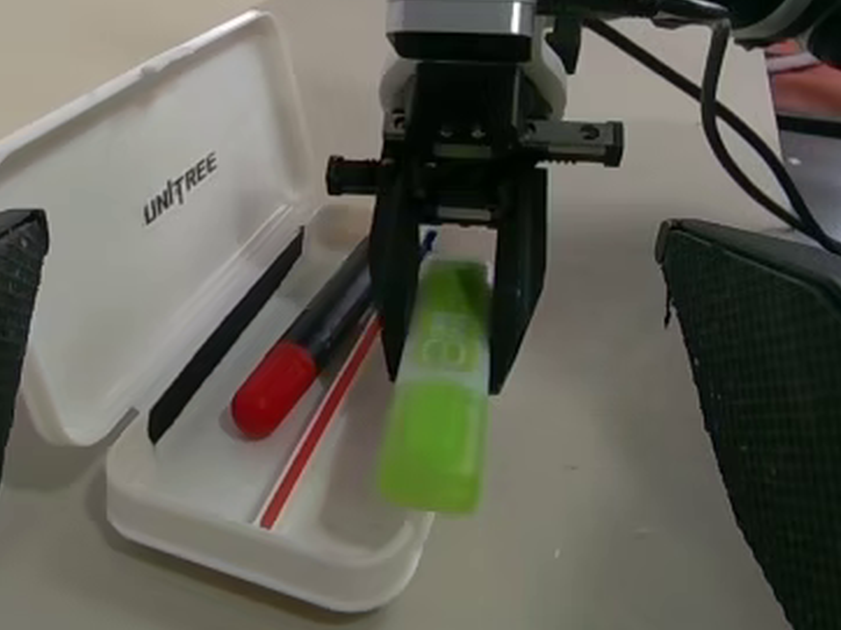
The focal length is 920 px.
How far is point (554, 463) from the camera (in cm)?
27.8
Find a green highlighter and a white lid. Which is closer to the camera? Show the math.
Green highlighter: pixel (428, 470), depth ~ 23.1 cm
White lid: pixel (166, 175), depth ~ 31.2 cm
Depths: 23.1 < 31.2
Closer: green highlighter
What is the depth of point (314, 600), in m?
0.22
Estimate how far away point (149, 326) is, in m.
0.30
